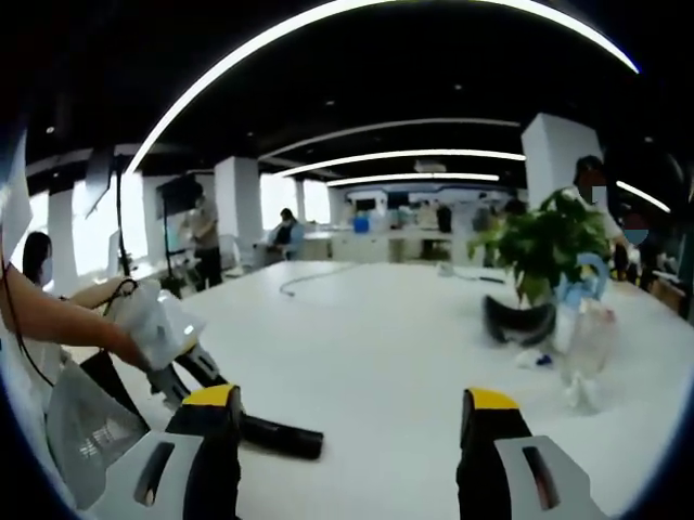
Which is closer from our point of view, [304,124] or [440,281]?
[440,281]

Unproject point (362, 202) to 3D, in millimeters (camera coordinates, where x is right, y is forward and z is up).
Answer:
(275, 4520, 1608)

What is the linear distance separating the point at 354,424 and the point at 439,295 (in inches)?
21.00

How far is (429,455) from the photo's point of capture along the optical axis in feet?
0.64

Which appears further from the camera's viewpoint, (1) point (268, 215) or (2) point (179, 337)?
(1) point (268, 215)

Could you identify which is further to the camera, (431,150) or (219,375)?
(431,150)

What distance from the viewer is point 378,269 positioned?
3.548ft

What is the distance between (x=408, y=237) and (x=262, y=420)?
2.84 metres

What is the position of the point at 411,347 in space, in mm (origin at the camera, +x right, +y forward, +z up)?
(123, 431, -133)

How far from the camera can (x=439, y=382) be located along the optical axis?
31.9 cm

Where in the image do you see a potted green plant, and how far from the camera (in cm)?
(543, 244), 34.0 cm

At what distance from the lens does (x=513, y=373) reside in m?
0.30

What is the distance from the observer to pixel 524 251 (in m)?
0.39

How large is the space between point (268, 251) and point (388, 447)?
9.121 feet

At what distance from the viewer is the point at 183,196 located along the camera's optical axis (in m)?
1.53

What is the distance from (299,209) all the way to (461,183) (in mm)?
3636

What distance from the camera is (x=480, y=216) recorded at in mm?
2767

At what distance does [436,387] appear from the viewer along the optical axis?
12.25 inches
